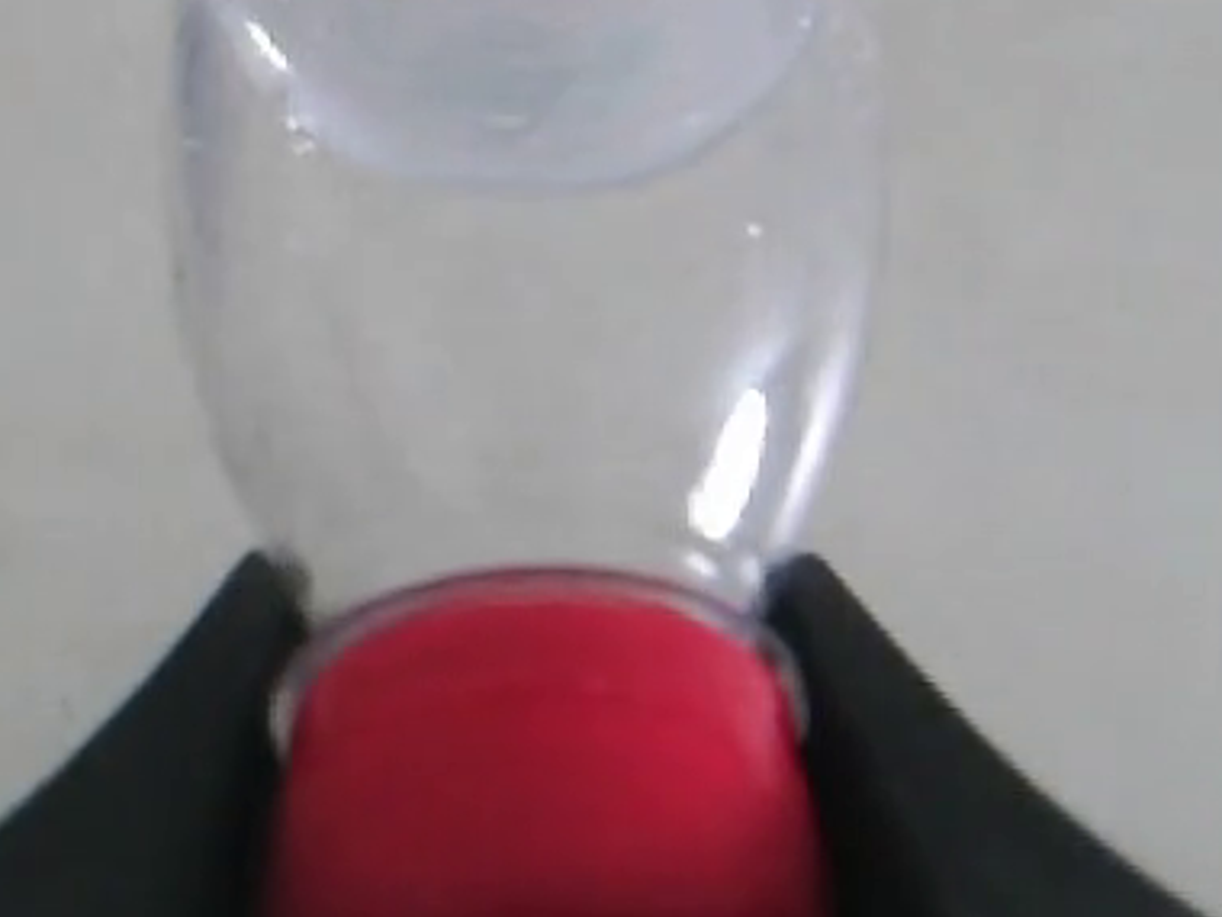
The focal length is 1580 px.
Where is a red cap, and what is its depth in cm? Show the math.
Location: (545, 857)
Edges: (274, 831), (815, 831)
Size in pixels = 815 - 274 = 541 px
Physical size ≈ 2.7 cm
Distance = focal length * physical size / size in pixels = 1580 * 2.7 / 541 = 7.9 cm
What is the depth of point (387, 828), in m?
0.078
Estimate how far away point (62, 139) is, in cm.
33.3
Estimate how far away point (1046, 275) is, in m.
0.383
